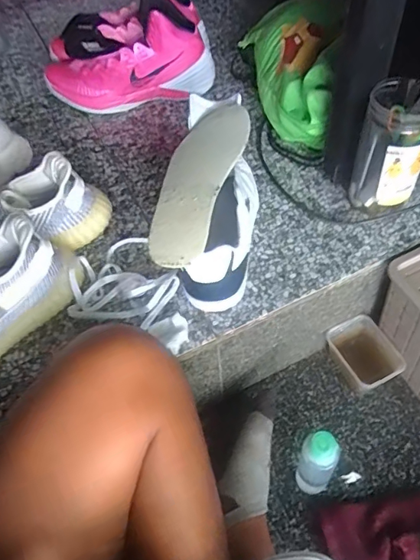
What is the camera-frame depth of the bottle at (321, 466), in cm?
59.0
